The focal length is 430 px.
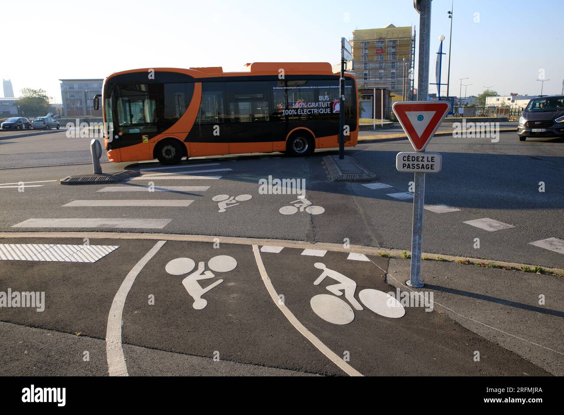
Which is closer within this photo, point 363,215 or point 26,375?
point 26,375

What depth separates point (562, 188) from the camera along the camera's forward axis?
10828 mm

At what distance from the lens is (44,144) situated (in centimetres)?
2861

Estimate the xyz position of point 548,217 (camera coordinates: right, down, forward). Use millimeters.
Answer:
(5167, 198, 8305)

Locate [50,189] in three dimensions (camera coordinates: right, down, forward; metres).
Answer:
(-6.37, -0.50, 11.77)

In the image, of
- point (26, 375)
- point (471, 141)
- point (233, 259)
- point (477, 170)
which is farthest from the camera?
point (471, 141)

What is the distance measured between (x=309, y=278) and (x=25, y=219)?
6581 mm

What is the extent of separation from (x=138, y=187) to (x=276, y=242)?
19.6 ft

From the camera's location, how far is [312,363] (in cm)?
374

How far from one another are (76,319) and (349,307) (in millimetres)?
2999

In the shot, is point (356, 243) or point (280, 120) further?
point (280, 120)

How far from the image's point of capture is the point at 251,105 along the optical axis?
16.6 metres

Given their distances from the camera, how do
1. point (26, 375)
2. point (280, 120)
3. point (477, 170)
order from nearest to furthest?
point (26, 375) → point (477, 170) → point (280, 120)

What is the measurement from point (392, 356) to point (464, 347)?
2.40ft

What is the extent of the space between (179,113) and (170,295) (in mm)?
11774

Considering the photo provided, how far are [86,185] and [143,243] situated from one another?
609 centimetres

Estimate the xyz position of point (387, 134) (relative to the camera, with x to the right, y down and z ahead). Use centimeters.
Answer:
(687, -477, 2794)

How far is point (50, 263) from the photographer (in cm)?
630

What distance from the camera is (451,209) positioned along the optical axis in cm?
912

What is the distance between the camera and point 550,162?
14773 millimetres

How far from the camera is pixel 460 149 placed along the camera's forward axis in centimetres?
1922

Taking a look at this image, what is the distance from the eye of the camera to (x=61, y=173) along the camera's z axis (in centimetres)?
1480

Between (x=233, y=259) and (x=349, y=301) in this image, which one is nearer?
(x=349, y=301)
